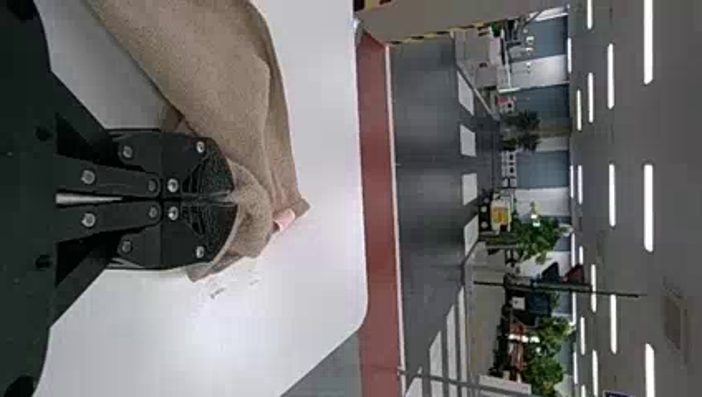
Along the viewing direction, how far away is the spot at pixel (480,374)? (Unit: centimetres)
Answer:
732.5 cm
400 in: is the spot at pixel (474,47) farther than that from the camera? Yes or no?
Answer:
No
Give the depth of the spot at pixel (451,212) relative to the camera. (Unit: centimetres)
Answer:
550.4 cm
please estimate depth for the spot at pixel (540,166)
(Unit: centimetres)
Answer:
1326.2 cm
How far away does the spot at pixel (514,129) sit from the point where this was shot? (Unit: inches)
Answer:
517.8 in
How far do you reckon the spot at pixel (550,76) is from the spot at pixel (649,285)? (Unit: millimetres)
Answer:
8936 mm
